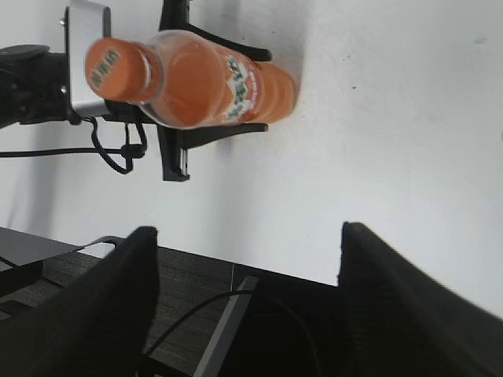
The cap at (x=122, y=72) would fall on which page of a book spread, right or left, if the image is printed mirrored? right
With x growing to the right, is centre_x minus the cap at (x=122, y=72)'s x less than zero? no
